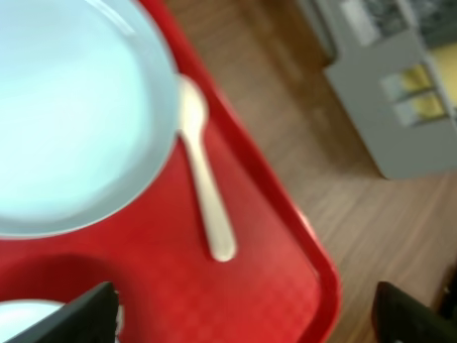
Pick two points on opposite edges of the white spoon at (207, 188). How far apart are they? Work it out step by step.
Real size ≈ 15.2 cm
Opposite edges: (184, 75), (223, 261)
Apparent size = √((223 − 184)² + (261 − 75)²) = 190 px
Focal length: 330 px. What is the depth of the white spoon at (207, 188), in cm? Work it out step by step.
Distance = focal length × real size / apparent size = 330 × 15.2 / 190 = 26.4 cm
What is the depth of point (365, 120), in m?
0.368
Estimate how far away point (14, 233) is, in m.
0.188
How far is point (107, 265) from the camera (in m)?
0.228
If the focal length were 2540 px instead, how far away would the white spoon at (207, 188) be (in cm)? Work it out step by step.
Distance = focal length × real size / apparent size = 2540 × 15.2 / 190 = 203.2 cm
